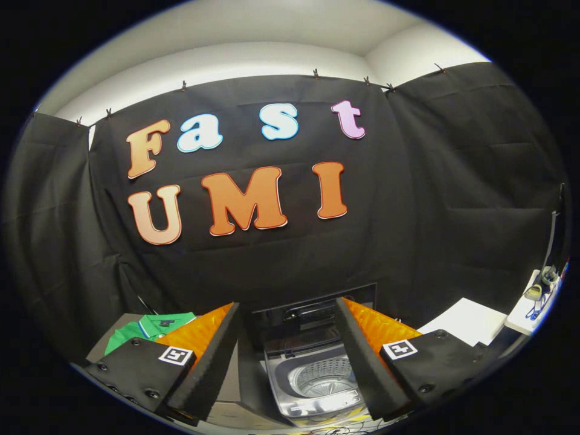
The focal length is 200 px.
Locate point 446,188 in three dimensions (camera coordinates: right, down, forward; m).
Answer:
(0.896, -0.200, 0.858)

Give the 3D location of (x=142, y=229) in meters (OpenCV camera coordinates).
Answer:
(-0.817, 0.065, 0.881)

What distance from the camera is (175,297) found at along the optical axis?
0.945m

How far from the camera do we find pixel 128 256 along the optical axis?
88.5cm

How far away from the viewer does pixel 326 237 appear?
1.056 metres

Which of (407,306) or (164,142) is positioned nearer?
(164,142)

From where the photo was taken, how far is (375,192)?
3.571 ft

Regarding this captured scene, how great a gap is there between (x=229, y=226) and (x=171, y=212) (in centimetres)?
33.2

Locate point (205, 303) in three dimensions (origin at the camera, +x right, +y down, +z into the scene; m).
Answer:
(-0.492, 0.574, 0.982)

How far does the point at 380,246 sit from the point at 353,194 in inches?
15.58

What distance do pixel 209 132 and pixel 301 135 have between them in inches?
19.67

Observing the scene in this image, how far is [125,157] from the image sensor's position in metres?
0.806

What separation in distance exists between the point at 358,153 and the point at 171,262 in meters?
1.288

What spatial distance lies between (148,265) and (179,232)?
342 millimetres

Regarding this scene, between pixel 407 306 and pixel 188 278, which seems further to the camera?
pixel 407 306

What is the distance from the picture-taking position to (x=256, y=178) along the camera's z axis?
97.3 centimetres

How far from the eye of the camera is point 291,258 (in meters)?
1.028

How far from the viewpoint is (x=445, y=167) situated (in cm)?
84.8

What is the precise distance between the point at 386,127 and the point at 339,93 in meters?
0.399

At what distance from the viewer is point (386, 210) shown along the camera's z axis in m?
1.083
